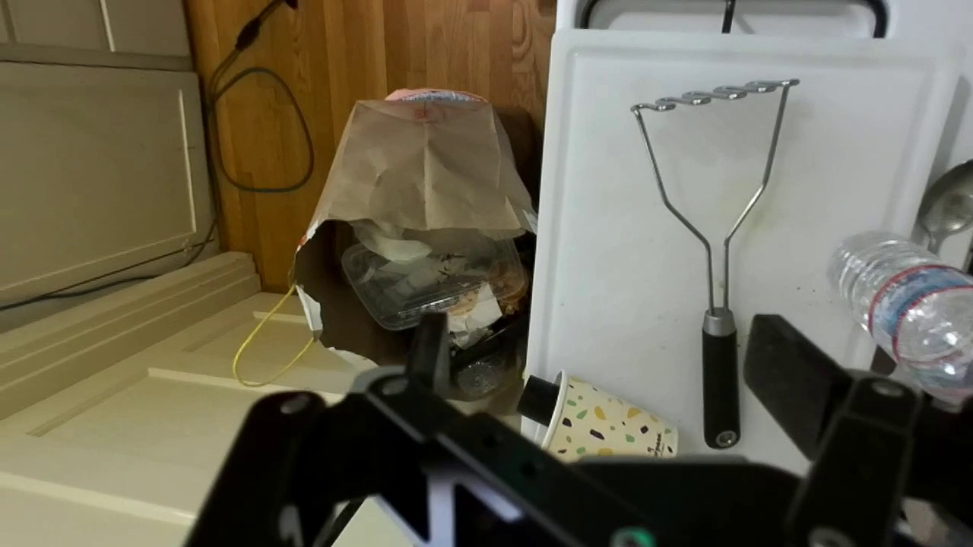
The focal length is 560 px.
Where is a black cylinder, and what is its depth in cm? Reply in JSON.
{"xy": [538, 399], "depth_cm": 49.6}
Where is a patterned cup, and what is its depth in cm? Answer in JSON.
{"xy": [616, 418], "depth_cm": 50.3}
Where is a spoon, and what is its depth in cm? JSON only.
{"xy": [949, 203], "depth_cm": 40.9}
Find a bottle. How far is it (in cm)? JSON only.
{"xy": [917, 305], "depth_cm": 31.4}
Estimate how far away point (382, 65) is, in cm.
142.1
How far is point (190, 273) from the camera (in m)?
1.49
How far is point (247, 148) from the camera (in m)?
1.60
